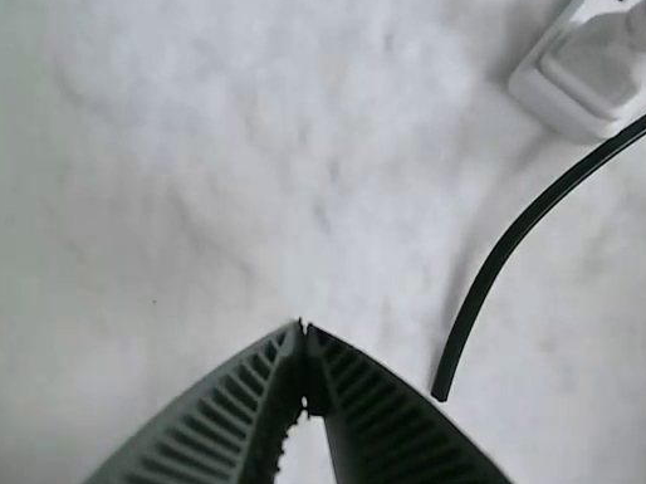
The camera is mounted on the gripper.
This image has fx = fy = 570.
Q1. Estimate, in the real 3D scene, the distance from the white outlet socket @ (551, 97) to the spot at pixel (158, 229).
[1] 9.7 inches [2] 44.4 inches [3] 4.5 inches [4] 20.7 inches
A1. [3]

Q2. Distance from camera to the spot at pixel (337, 96) minus distance to the white outlet socket @ (551, 97): what is it?
[1] 0.9 inches [2] 0.5 inches [3] 0.3 inches
A2. [1]

Q3. The spot at pixel (621, 229) is less than 20 inches from camera, true?
[1] No [2] Yes
A3. [2]

